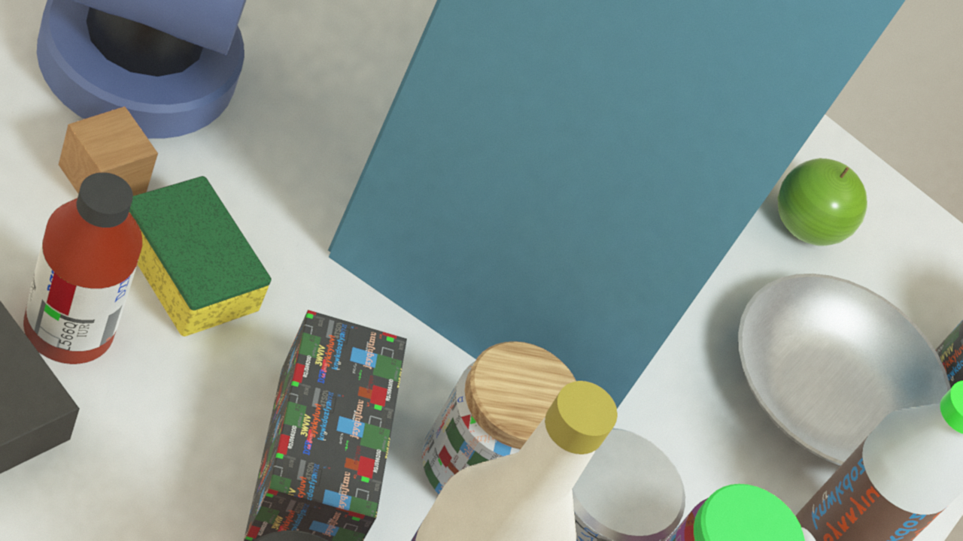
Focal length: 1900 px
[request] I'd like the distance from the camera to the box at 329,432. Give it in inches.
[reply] 43.8
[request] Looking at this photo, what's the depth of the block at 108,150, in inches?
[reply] 47.9
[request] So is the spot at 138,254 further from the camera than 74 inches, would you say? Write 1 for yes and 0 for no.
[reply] 0
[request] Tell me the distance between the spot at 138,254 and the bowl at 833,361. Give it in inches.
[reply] 20.7
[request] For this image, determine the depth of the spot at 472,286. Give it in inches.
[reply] 48.2
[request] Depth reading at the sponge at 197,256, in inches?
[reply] 47.2
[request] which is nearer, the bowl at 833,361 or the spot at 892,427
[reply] spot at 892,427
